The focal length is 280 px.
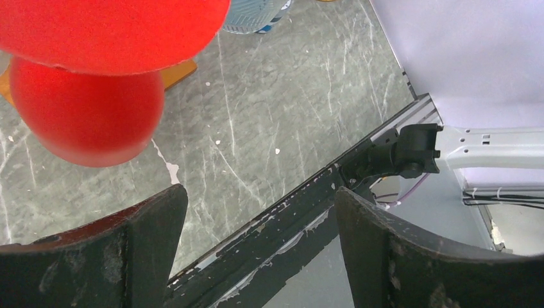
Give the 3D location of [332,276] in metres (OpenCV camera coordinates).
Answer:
(0.111, 0.217, 0.497)

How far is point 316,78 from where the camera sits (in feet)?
1.802

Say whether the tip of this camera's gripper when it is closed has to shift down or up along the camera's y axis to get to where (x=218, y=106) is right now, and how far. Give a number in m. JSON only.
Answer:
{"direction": "up", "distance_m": 0.097}

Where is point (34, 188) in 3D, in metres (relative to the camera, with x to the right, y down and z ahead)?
(-0.276, 0.038, 0.320)

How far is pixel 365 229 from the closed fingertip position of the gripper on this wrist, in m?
0.064

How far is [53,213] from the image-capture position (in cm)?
32.5

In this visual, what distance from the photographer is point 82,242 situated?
71 mm

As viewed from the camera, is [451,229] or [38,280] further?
[451,229]

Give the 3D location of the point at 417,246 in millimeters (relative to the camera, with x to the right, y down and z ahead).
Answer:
(37, 23, 69)

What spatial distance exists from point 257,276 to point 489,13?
26.56 inches

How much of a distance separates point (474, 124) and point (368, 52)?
12.80 inches

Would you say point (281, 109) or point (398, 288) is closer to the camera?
point (398, 288)

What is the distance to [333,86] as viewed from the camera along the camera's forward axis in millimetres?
568

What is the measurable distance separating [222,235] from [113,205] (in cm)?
15.5

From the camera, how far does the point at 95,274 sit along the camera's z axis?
0.072 metres

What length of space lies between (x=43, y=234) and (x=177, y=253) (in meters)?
0.155

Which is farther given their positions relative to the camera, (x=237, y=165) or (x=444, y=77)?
(x=444, y=77)

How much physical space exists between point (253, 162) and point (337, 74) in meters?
0.273

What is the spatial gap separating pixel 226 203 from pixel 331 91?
31.2 cm

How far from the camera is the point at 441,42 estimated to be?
64.4cm

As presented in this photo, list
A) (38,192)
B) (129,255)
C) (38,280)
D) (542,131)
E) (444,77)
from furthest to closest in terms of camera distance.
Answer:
(444,77)
(542,131)
(38,192)
(129,255)
(38,280)

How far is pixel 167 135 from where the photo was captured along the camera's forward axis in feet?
1.311

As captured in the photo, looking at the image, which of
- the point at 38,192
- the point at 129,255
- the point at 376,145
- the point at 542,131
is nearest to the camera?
the point at 129,255

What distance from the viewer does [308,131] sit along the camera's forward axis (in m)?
0.522

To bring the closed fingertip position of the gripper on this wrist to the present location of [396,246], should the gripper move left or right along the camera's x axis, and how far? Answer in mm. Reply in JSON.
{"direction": "right", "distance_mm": 40}

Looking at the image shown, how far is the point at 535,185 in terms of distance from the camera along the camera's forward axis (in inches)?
24.69

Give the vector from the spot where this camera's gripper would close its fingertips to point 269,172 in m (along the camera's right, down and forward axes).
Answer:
(0.002, 0.011, 0.320)
